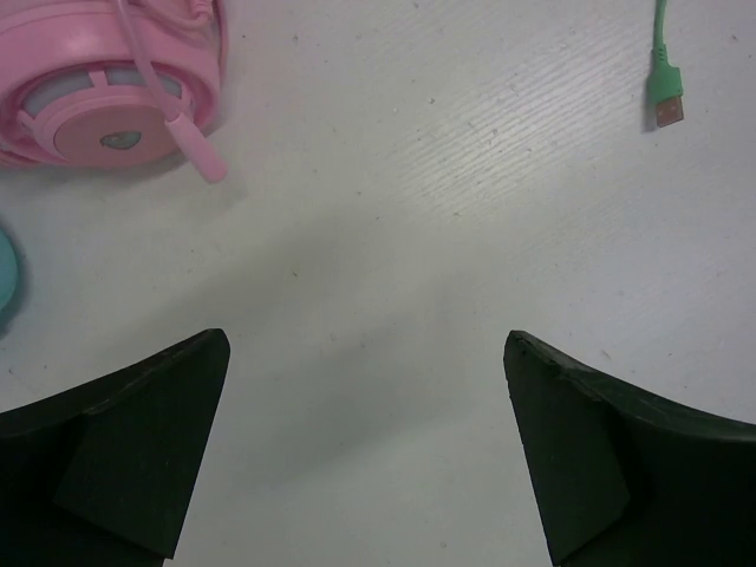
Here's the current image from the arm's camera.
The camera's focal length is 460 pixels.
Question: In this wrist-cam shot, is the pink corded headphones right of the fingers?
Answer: no

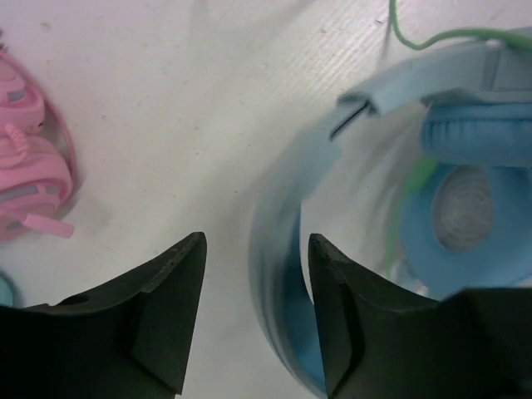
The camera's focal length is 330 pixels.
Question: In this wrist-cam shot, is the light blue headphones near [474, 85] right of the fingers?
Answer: yes

